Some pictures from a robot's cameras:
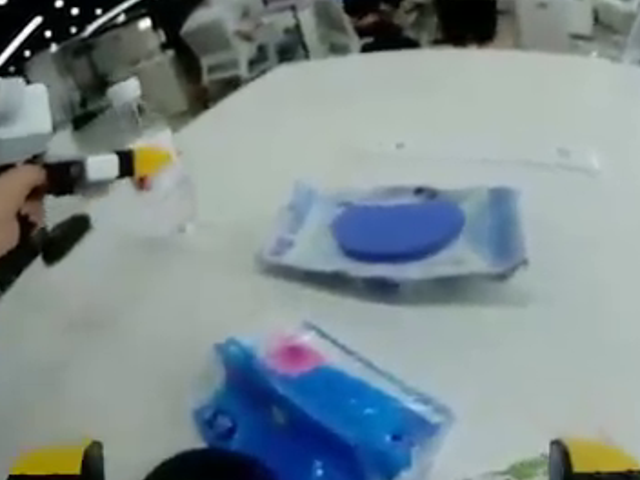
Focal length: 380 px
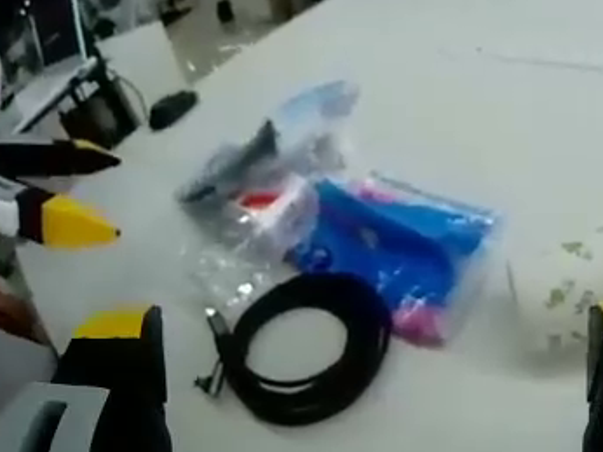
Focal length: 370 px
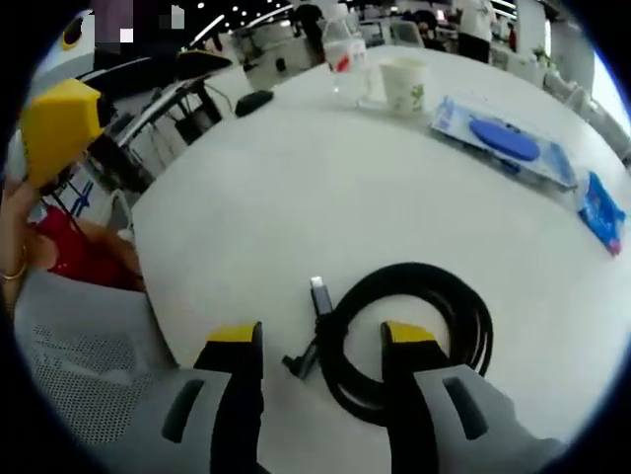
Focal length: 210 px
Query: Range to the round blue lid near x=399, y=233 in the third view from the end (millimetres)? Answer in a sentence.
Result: The round blue lid near x=399, y=233 in the third view from the end has a depth from the camera of 299 mm.
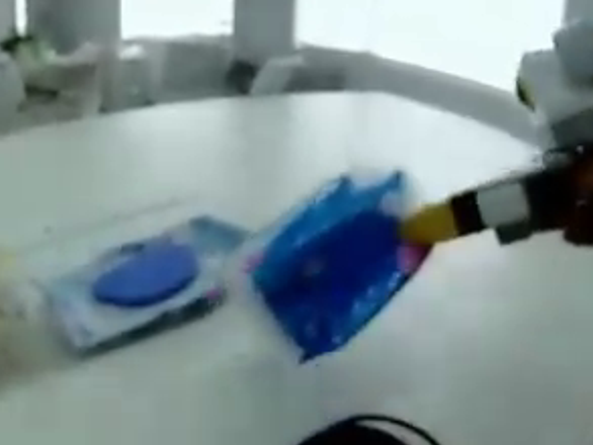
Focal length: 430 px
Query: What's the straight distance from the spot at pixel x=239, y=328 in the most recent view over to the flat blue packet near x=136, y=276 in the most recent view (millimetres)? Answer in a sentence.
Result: The straight-line distance between the spot at pixel x=239, y=328 in the most recent view and the flat blue packet near x=136, y=276 in the most recent view is 108 mm.
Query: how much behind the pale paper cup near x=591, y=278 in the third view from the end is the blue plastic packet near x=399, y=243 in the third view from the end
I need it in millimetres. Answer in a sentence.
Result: The range offset of the blue plastic packet near x=399, y=243 in the third view from the end beyond the pale paper cup near x=591, y=278 in the third view from the end is 106 mm.
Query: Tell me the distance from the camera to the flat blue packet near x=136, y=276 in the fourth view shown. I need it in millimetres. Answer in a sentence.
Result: In camera coordinates, the flat blue packet near x=136, y=276 in the fourth view shown has a depth of 369 mm.
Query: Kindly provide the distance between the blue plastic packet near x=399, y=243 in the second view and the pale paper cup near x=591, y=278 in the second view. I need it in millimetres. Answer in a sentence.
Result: The 3D distance between the blue plastic packet near x=399, y=243 in the second view and the pale paper cup near x=591, y=278 in the second view comes to 126 mm.
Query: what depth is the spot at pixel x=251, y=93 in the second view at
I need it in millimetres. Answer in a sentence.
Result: The estimated depth of the spot at pixel x=251, y=93 in the second view from the camera is 539 mm.
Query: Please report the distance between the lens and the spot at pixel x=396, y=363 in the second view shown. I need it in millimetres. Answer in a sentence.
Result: Seen from the camera, the spot at pixel x=396, y=363 in the second view shown lies at a depth of 203 mm.
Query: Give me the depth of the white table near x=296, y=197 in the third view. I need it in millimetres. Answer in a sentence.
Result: The camera's distance to the white table near x=296, y=197 in the third view comes out to 197 mm.
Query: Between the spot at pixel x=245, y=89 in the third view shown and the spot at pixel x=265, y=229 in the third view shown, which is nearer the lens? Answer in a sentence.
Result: In the depth comparison of the spot at pixel x=265, y=229 in the third view shown and the spot at pixel x=245, y=89 in the third view shown, the closer one is the spot at pixel x=265, y=229 in the third view shown.
